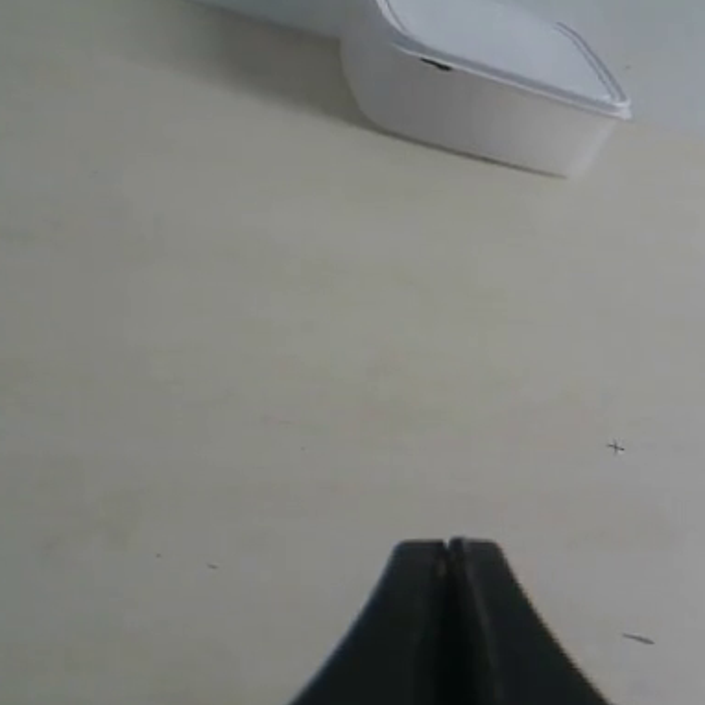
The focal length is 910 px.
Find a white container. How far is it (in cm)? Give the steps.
Position in the image: (478, 72)
Edge pixels: (342, 30), (617, 126)
Span in pixels = sqrt((617 - 342)**2 + (126 - 30)**2) = 291 px
Actual span ~ 19.5 cm
Distance = focal length * actual span / span in pixels = 910 * 19.5 / 291 = 61.0 cm
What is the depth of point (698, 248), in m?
0.640
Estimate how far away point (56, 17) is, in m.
0.527
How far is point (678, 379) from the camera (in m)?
0.503
